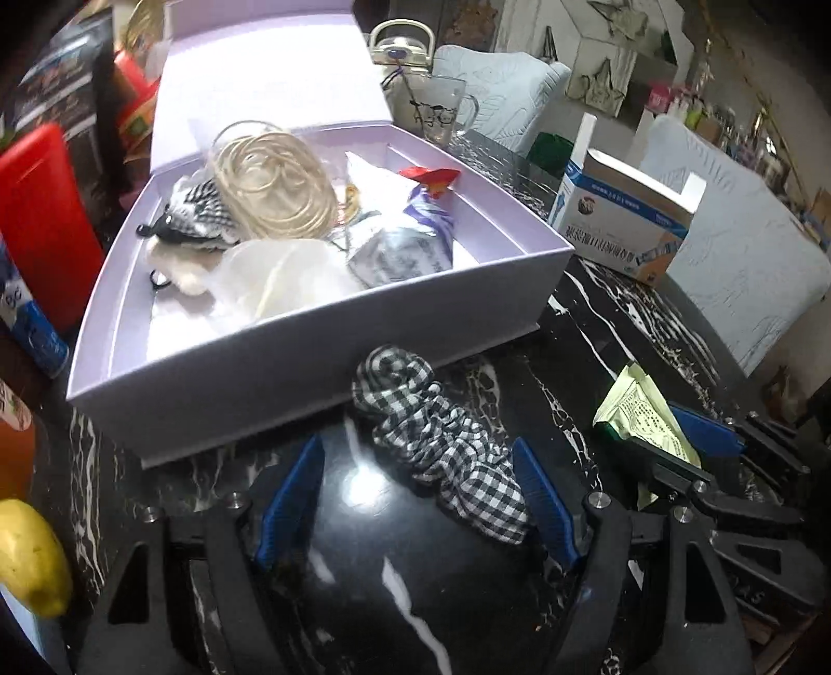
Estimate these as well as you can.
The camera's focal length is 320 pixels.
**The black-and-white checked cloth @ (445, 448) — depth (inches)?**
4.2in.

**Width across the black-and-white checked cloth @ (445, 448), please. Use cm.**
3.1cm.

